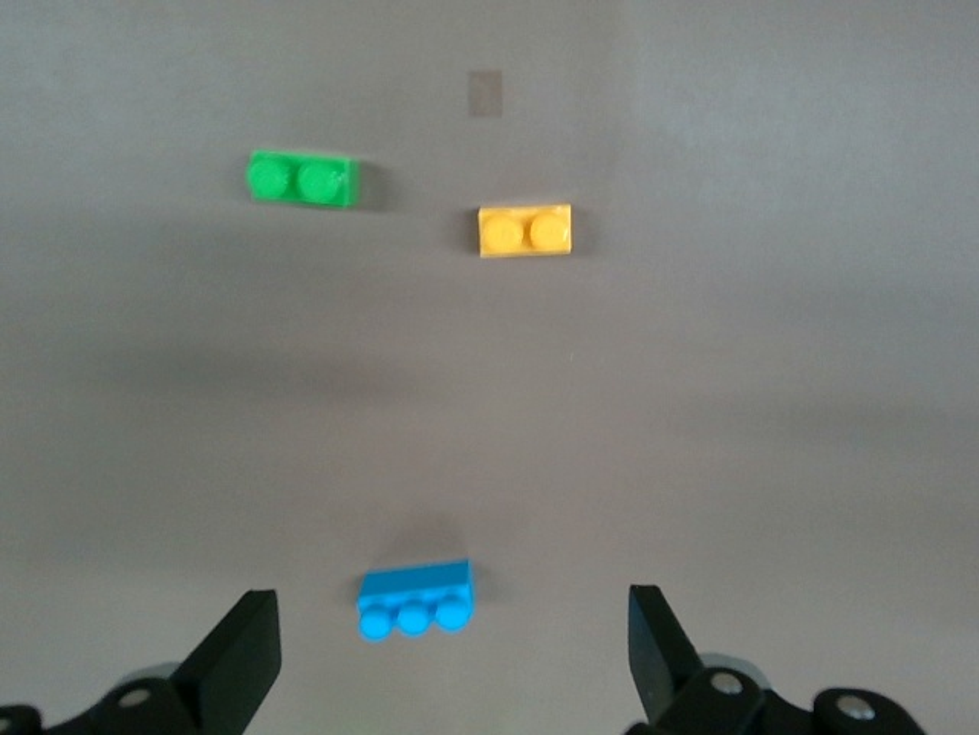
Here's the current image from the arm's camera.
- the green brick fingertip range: 31.6 cm
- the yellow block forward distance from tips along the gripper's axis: 24.8 cm
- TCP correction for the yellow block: right by 2.2 cm, up by 13.8 cm
